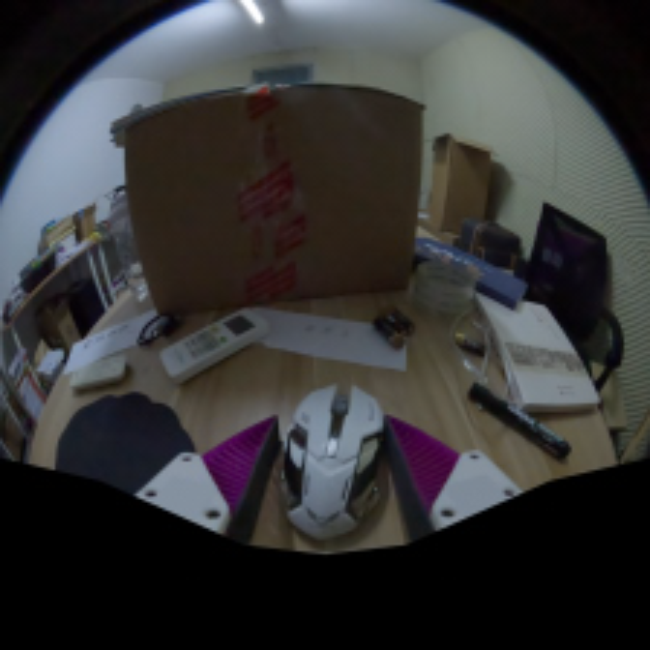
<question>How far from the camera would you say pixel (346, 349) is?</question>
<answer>about 11.2 in</answer>
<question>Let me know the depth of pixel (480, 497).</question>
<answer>about 2.5 in</answer>
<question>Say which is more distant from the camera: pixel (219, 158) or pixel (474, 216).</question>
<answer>pixel (474, 216)</answer>
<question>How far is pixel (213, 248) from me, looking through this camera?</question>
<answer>about 11.8 in</answer>
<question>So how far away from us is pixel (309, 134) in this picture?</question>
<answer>about 9.4 in</answer>
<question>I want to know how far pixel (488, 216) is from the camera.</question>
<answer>about 66.9 in</answer>
